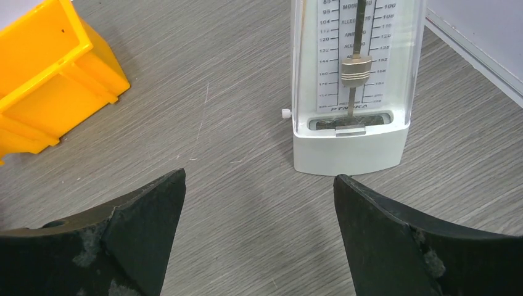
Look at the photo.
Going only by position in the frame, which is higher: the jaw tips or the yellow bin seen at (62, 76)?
The yellow bin seen at (62, 76)
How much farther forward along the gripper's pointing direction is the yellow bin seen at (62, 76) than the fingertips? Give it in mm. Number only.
148
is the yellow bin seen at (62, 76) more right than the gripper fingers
No
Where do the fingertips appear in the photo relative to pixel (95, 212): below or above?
Above
